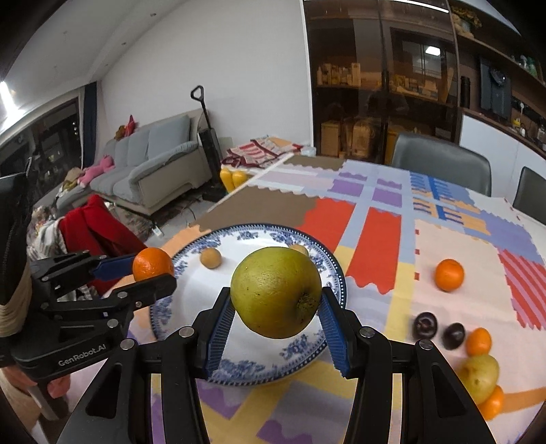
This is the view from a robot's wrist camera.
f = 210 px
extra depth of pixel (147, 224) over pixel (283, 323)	164 centimetres
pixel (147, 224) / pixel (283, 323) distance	205 centimetres
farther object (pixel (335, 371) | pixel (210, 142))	pixel (210, 142)
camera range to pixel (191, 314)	20 centimetres
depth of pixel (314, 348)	16 centimetres
